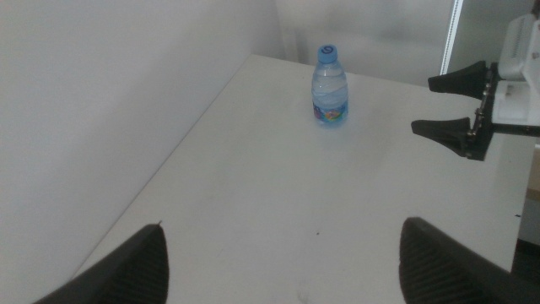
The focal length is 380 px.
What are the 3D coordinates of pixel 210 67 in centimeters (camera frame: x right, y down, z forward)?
(-13.3, -17.9, 79.6)

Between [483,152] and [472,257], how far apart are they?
40.1 cm

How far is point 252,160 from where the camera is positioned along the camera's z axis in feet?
2.365

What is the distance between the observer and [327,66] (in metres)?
0.614

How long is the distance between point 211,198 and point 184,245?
95 mm

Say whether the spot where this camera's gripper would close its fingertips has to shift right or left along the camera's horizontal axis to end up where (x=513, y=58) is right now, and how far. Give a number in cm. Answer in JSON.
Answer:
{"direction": "right", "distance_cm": 24.2}

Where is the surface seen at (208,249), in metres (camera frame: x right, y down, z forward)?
(-0.107, 0.157, 0.627)

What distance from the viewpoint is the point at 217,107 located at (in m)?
0.832

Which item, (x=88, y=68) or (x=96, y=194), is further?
(x=96, y=194)

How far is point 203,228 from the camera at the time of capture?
0.653 metres

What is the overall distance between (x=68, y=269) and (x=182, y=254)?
0.186 metres

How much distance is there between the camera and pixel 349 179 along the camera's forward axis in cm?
65.2

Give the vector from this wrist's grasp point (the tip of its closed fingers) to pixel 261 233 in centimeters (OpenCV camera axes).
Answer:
(-2.4, 10.2, 50.6)

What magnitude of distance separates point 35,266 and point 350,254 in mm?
470

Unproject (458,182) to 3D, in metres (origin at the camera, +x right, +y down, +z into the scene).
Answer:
(0.293, 0.046, 0.609)

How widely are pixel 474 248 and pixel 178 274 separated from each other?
44.5 cm

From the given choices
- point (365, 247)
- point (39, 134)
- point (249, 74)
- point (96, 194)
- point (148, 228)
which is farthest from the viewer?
point (249, 74)

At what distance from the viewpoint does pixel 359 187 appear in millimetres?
639

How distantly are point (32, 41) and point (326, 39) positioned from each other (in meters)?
0.672

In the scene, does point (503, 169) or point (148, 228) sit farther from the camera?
point (503, 169)

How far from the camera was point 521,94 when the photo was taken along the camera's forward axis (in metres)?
0.397

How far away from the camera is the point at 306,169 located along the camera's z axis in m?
0.684

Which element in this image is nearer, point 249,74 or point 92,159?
point 92,159

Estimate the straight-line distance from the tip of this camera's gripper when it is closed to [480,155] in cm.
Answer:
40.2

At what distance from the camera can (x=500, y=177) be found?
600 mm

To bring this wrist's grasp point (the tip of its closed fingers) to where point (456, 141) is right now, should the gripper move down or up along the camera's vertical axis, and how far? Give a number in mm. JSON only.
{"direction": "up", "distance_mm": 44}

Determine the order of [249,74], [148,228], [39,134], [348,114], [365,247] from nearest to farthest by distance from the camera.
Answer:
[148,228]
[39,134]
[365,247]
[348,114]
[249,74]
